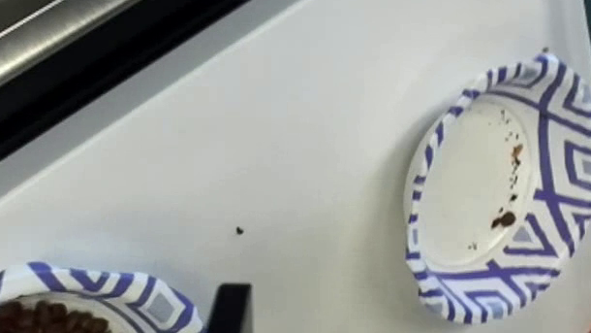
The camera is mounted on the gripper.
Q1. Work out how far the spot at <37, 286> is from the counter at <311, 136>. Don't guess: give "not visible" if it isn't shown.
A1. 14.7 cm

Q2. Quick one: the spot at <21, 270> nearer the lens than the receiving bowl at <468, 185>? (yes/no)
Don't guess: give "not visible" if it isn't shown.
A2. yes

